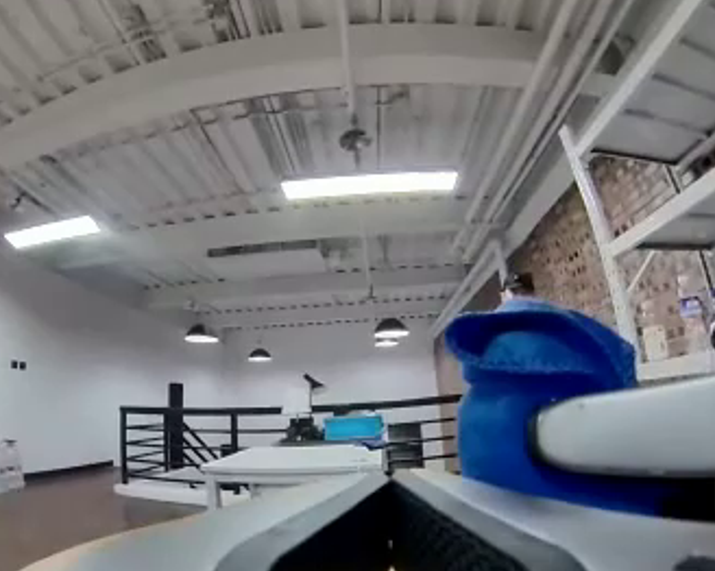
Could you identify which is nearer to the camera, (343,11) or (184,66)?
(343,11)

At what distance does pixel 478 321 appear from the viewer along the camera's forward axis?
120 millimetres

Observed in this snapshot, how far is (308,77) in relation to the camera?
155.7cm

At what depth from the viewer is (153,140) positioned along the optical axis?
2.197 metres

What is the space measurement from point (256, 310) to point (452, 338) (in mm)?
4733

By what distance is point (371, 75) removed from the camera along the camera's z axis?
1.534 meters

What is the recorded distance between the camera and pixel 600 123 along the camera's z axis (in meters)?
0.930

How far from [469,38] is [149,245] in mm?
3386

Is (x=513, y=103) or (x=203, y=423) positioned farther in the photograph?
(x=203, y=423)

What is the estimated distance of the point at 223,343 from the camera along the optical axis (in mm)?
4573

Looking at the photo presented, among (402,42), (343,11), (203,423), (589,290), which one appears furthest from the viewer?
(203,423)

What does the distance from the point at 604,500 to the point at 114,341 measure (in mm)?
5001

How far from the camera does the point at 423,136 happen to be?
239.6cm

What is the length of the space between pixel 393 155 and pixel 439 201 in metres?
0.738

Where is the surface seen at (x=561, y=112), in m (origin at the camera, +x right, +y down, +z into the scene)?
(1.221, -1.081, 1.690)

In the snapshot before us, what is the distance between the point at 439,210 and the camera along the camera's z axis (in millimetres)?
3076

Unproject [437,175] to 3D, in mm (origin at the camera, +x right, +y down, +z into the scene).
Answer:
(506, -716, 2042)

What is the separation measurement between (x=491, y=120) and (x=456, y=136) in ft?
0.946

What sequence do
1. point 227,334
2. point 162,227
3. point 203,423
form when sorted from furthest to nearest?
point 227,334
point 203,423
point 162,227

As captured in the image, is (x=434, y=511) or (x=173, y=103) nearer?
(x=434, y=511)

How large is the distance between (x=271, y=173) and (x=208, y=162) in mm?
528

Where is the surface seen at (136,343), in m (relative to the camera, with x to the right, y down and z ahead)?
(-3.114, 0.767, 4.117)

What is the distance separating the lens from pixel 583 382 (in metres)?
0.094
